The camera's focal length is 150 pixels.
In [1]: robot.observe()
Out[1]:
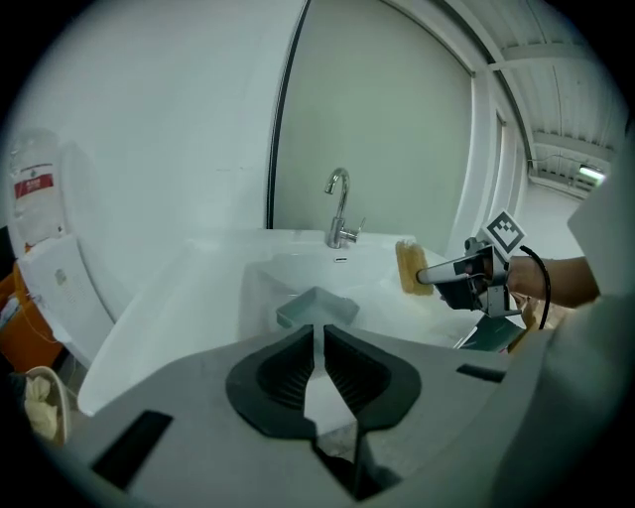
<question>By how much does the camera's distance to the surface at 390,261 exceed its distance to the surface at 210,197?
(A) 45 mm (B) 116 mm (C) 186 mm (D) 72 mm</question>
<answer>C</answer>
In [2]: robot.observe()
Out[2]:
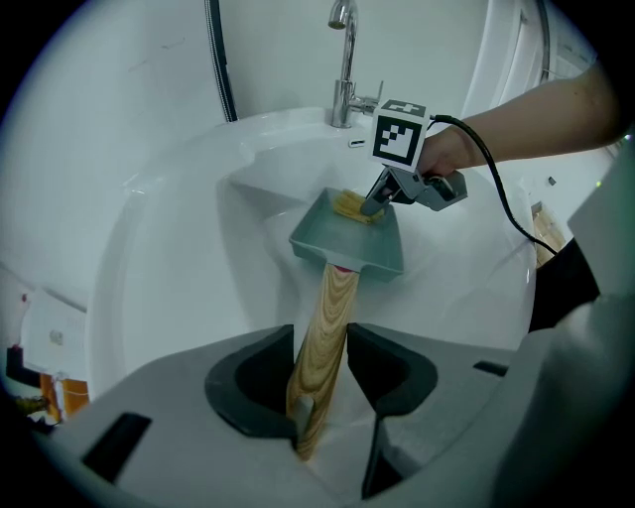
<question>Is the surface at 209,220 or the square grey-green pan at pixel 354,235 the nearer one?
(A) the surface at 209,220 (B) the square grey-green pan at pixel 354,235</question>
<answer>A</answer>
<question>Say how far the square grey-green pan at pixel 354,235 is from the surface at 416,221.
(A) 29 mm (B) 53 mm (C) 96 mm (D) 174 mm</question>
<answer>D</answer>
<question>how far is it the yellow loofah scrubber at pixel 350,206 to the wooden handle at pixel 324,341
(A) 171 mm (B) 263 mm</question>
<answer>B</answer>
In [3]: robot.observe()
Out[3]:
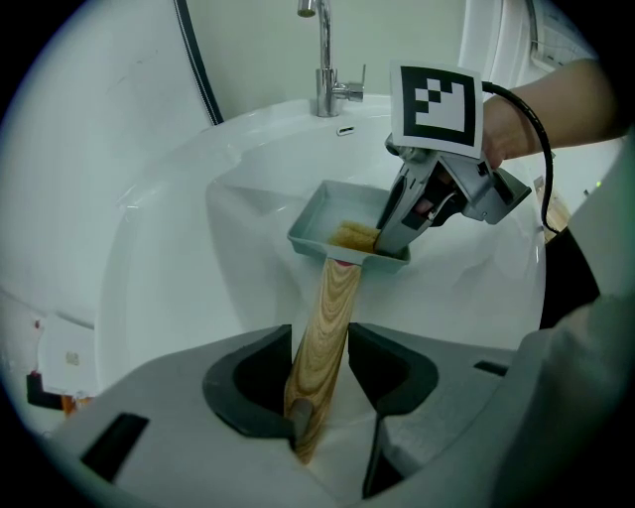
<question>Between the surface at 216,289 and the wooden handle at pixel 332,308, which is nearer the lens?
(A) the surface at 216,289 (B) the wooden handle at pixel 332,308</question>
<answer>B</answer>
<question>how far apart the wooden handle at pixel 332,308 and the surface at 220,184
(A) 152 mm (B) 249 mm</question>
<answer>B</answer>
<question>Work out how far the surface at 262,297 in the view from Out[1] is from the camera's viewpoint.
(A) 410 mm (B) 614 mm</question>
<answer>A</answer>
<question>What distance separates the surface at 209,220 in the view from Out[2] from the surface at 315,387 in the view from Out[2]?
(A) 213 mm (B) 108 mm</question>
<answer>A</answer>
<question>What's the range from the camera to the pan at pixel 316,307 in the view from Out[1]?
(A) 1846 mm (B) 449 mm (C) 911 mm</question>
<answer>B</answer>
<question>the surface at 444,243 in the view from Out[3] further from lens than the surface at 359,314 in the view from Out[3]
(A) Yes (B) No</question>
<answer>A</answer>
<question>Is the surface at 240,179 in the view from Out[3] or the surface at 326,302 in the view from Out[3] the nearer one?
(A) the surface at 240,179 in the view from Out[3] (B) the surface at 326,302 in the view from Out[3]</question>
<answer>B</answer>
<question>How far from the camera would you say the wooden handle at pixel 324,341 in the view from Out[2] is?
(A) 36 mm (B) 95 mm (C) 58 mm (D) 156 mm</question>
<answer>B</answer>
